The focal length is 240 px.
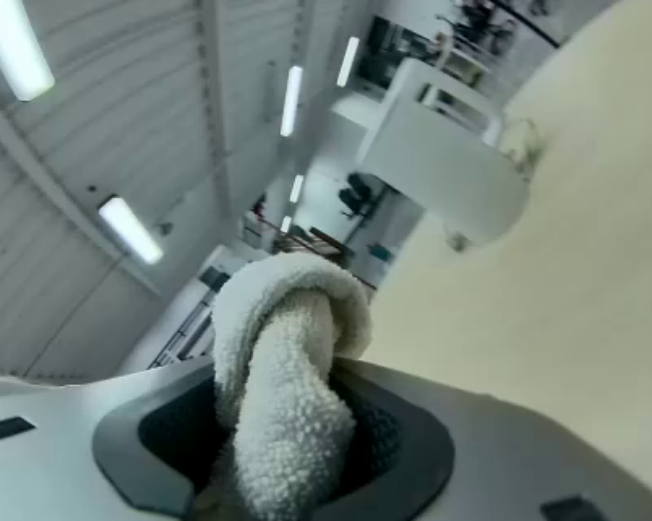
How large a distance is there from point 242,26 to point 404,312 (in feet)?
9.58

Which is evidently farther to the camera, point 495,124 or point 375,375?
point 495,124

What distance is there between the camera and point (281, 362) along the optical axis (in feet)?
0.24

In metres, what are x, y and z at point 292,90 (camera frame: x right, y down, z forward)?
(-0.380, -2.335, 2.889)

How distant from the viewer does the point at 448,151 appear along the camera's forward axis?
12.58 inches

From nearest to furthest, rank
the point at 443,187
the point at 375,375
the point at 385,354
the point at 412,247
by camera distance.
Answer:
the point at 375,375 < the point at 443,187 < the point at 385,354 < the point at 412,247

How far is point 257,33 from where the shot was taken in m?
1.98

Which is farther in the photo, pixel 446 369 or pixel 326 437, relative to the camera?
pixel 446 369

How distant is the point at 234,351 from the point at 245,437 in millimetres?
28

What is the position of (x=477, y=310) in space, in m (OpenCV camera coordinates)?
(0.202, 0.069, 0.314)

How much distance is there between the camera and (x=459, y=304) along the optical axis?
35.9cm

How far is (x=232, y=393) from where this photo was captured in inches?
2.97

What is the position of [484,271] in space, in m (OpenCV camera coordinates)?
(0.232, 0.020, 0.344)

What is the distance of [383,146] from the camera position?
1.116ft

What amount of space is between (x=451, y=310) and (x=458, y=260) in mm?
104

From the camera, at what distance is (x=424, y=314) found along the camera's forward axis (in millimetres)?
442

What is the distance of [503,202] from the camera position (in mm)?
324

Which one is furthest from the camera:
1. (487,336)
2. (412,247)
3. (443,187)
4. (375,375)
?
(412,247)

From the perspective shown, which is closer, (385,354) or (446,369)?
(446,369)

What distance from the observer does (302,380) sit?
0.234 feet

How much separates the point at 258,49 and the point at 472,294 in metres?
3.21

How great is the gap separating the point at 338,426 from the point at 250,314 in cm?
4.4

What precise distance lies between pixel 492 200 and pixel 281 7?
11.138 feet
